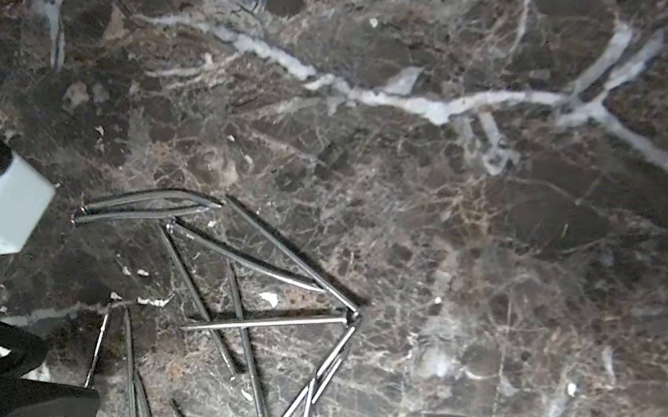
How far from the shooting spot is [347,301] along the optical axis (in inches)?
8.09

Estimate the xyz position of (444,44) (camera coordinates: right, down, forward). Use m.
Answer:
(0.036, -0.051, 0.210)

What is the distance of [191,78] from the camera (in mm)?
238

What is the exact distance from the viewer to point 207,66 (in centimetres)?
23.7

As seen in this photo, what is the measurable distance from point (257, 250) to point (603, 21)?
0.136 m

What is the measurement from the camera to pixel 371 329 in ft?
0.671

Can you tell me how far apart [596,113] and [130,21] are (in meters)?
0.192

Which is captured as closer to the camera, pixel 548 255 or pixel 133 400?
pixel 548 255

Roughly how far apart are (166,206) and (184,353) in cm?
6.2

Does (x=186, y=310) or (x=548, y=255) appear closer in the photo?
(x=548, y=255)

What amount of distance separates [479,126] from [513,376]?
0.267ft

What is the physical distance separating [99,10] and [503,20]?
0.177 meters

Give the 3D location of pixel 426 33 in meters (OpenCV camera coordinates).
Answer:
(0.030, -0.056, 0.212)

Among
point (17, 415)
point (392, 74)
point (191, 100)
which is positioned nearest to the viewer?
point (17, 415)

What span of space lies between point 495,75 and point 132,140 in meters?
0.152

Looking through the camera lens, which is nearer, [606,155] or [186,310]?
[606,155]

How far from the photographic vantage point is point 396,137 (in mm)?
211

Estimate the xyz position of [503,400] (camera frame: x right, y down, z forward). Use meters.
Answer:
(0.058, 0.063, 0.189)

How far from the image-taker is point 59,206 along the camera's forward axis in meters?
0.253

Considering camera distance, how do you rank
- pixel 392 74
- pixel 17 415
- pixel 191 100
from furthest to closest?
1. pixel 191 100
2. pixel 392 74
3. pixel 17 415

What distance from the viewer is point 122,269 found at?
0.785 feet

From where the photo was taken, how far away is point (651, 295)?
0.183m

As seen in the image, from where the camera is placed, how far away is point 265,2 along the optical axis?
0.760 ft
